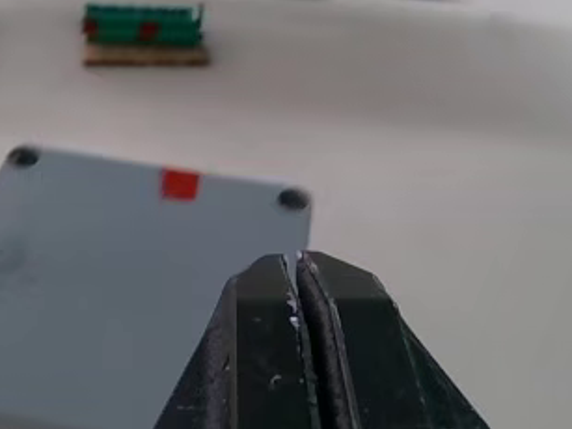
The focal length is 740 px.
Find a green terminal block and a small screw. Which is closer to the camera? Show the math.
Green terminal block: at (112, 25), depth ≈ 28.4 cm
Small screw: at (293, 200), depth ≈ 17.3 cm
Compare the depths: 17.3 < 28.4
Answer: small screw
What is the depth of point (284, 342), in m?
0.071
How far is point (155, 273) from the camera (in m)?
0.154
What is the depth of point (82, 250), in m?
0.157
